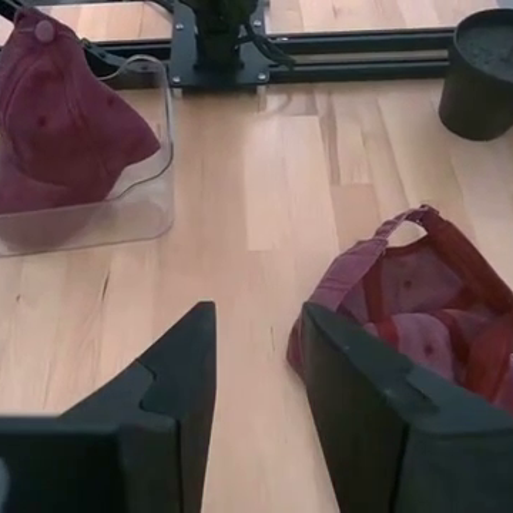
Suppose the top button at [43, 29] gets flicked horizontally so it crosses the whole picture before leaving. Does it go left or right? -> right
If the photo were mistakenly rotated 180 degrees and then flipped top-to-bottom, which side of centre would the top button at [43, 29] be on, right or left? -> right
Which side edge of the frame is the maroon fabric at [422, 292] closest to: left or right? -> right
Does the left side of the frame lie nearer to the maroon fabric at [422, 292] than the right side does? -> no
